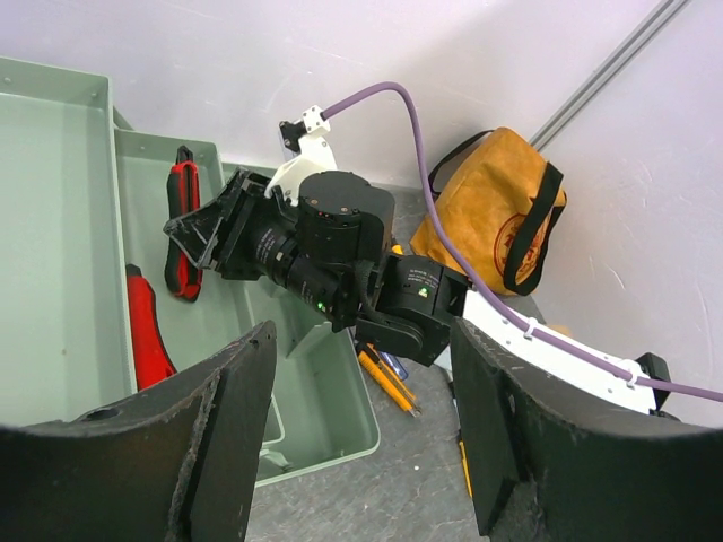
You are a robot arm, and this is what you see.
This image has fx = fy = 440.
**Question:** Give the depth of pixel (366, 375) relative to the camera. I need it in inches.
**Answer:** 26.6 inches

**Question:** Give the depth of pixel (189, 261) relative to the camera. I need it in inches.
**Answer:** 17.4 inches

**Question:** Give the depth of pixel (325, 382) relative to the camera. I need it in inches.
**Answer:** 23.3 inches

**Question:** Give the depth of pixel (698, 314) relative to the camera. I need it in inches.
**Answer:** 30.6 inches

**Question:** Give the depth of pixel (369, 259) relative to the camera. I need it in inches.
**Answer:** 13.1 inches

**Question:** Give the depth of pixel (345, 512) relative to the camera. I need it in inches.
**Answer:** 21.5 inches

